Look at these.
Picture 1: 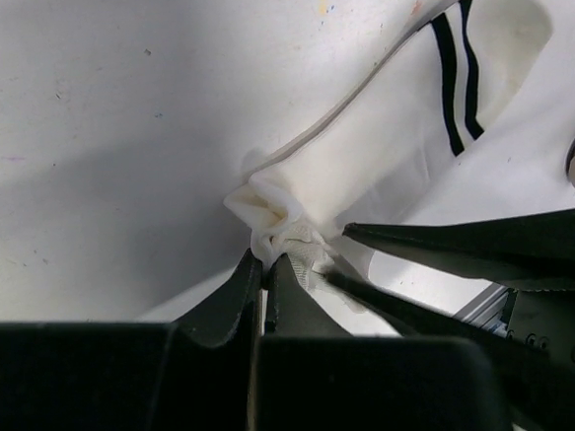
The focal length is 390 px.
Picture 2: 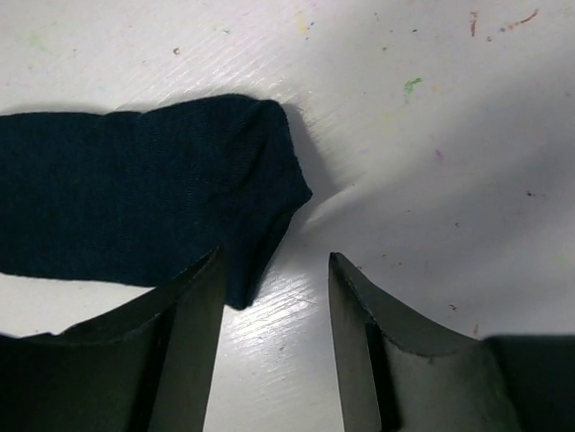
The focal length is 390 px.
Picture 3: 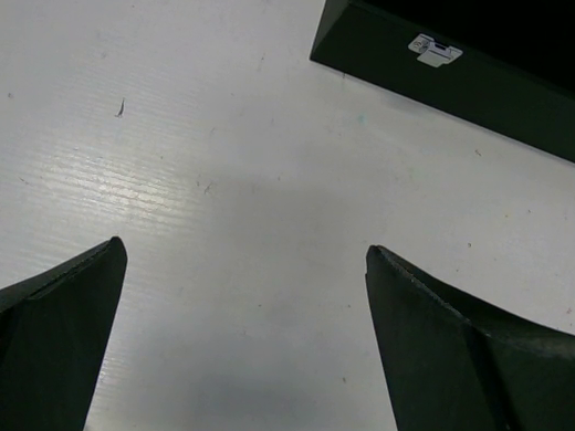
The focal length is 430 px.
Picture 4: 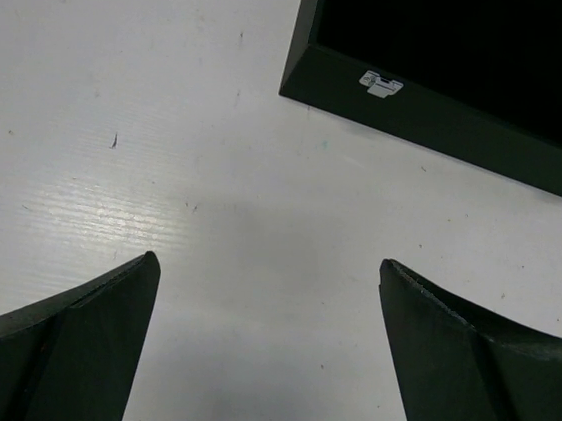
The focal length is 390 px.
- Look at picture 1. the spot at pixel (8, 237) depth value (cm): 10.3
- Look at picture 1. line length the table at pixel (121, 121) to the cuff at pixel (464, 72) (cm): 15.1
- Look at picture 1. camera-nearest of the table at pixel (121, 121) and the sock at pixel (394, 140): table
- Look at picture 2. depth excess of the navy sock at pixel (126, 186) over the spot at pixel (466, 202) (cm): 2.4
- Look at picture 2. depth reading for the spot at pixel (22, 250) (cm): 19.6
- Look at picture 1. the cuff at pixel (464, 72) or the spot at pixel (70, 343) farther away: cuff at pixel (464, 72)
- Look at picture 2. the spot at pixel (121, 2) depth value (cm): 17.3
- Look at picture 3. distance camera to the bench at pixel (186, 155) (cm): 29.4
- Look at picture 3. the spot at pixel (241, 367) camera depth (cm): 29.1
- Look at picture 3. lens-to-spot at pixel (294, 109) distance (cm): 31.7
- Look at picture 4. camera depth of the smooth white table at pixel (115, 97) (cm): 30.7
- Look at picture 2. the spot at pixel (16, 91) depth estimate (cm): 19.3
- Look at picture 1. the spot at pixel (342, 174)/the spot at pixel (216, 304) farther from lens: spot at pixel (342, 174)
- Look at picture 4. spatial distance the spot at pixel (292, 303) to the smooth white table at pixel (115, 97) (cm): 21.6
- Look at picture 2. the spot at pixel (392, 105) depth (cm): 15.6
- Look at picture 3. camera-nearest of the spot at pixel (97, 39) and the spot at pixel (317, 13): spot at pixel (97, 39)
